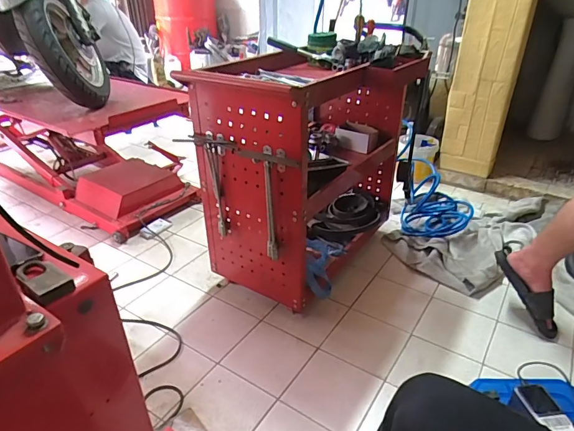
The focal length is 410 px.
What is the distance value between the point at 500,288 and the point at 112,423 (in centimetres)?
128.7

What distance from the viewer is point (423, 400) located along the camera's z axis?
438 millimetres

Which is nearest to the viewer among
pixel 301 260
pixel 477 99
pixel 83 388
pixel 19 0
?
pixel 83 388

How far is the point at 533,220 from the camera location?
1.841 m

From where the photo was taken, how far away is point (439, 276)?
150.8 cm

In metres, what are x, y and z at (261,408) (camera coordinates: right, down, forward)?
(-0.064, 0.481, 1.025)

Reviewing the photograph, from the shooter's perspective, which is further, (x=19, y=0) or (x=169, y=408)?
(x=19, y=0)

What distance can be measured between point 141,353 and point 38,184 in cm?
139.9

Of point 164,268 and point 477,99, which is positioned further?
point 477,99

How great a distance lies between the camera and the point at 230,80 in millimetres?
968

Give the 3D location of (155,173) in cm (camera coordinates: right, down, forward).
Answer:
(-69.4, -22.2, 217.4)

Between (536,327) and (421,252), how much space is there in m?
0.467

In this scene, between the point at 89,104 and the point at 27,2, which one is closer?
the point at 27,2

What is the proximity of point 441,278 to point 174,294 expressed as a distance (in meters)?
0.956

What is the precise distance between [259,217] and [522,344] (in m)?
0.866

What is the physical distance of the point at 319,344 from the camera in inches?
47.85

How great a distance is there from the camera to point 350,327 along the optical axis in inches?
50.58

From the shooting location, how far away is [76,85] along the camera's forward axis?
151.6 centimetres

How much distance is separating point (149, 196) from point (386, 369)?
1.225m

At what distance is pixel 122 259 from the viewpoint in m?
1.600

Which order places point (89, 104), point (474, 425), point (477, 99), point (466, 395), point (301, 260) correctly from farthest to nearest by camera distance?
point (477, 99) > point (89, 104) > point (301, 260) > point (466, 395) > point (474, 425)

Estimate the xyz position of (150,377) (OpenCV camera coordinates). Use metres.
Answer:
(-0.367, 0.438, 1.112)

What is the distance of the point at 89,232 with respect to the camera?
5.844ft
